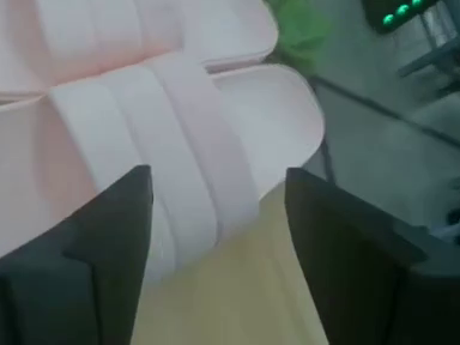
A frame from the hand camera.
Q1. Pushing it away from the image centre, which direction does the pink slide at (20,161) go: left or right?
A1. left

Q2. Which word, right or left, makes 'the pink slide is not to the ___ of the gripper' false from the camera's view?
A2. left

